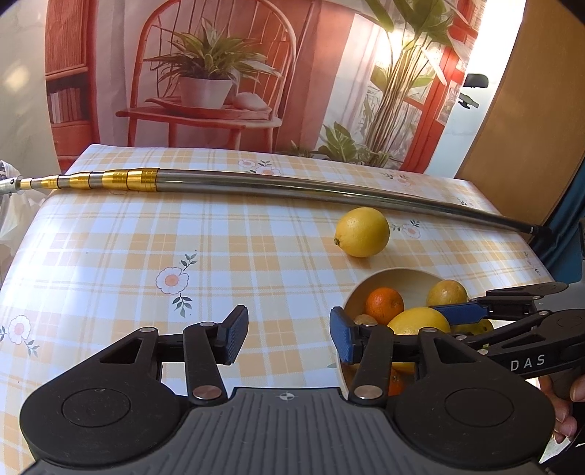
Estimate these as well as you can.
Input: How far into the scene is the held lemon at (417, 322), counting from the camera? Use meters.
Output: 0.181
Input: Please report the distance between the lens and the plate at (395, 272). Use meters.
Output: 0.264
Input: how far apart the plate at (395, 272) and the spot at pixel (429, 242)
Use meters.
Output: 0.142
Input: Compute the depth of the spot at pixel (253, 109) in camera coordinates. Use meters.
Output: 0.655
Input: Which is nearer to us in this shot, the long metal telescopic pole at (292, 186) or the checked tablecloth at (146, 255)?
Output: checked tablecloth
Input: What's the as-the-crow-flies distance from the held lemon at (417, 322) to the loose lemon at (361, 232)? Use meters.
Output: 0.121
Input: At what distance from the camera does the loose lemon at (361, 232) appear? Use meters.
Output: 0.277
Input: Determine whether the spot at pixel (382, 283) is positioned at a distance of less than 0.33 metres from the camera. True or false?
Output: true
